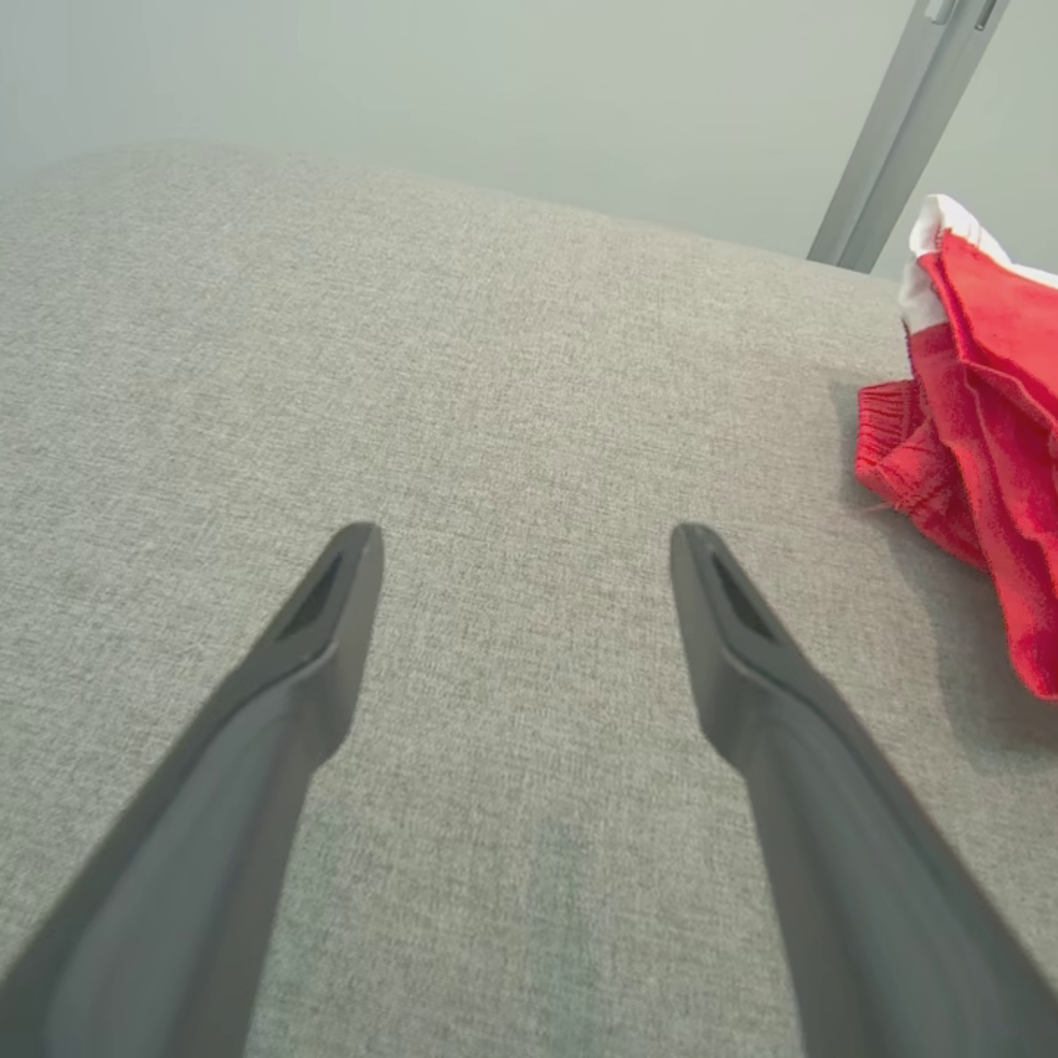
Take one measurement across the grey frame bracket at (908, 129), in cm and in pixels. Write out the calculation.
Actual size ≈ 6.9 cm
Endpoints: (869, 113), (938, 142)
Size in the image = √((938 − 869)² + (142 − 113)²) = 75 px
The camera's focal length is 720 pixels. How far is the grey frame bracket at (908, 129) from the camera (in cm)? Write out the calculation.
Depth = focal length × actual size / size in the image = 720 × 6.9 / 75 = 66.2 cm
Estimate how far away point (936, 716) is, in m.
0.179
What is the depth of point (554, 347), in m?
0.273
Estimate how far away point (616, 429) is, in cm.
24.1
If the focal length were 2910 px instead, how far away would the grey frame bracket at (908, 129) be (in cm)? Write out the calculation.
Depth = focal length × actual size / size in the image = 2910 × 6.9 / 75 = 267.7 cm
